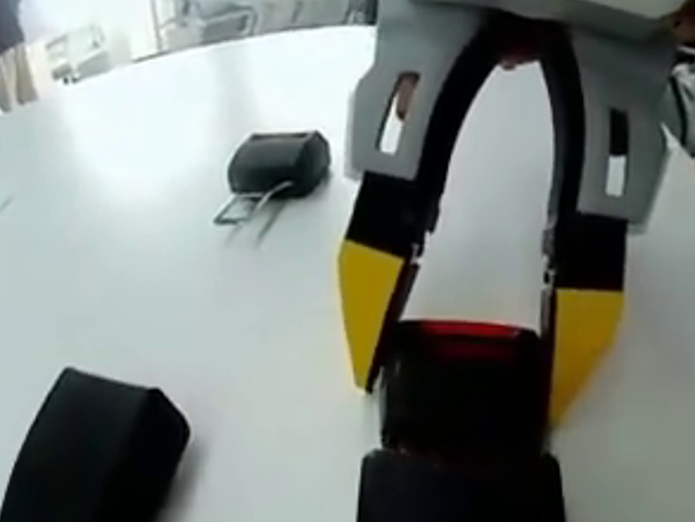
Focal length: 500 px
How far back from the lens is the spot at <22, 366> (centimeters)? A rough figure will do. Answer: Close to 20 cm.
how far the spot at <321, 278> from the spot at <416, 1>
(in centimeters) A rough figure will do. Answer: About 12 cm.
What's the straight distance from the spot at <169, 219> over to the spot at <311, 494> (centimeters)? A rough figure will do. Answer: The distance is about 19 cm.
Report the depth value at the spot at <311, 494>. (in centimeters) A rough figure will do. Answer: It's roughly 14 cm from the lens.
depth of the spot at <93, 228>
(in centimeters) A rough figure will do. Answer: 29 cm from the camera.
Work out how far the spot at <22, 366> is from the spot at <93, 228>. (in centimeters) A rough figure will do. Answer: I get 11 cm.
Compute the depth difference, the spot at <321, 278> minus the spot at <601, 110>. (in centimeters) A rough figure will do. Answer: 8 cm, approximately.
